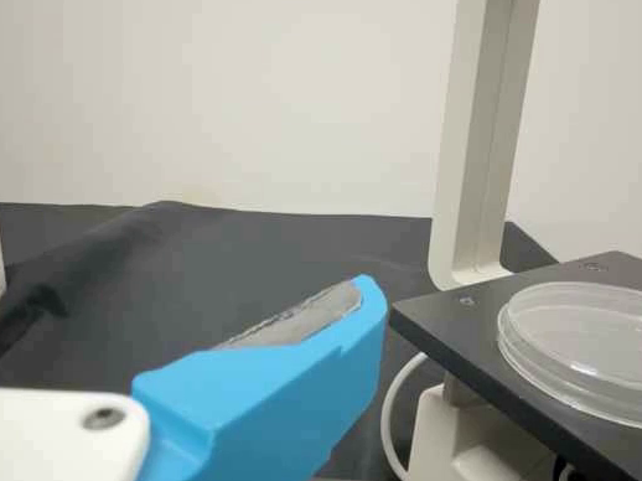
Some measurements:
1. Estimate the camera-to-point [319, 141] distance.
86.0 cm.
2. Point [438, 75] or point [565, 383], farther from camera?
Point [438, 75].
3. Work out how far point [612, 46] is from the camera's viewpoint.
76.6 cm.
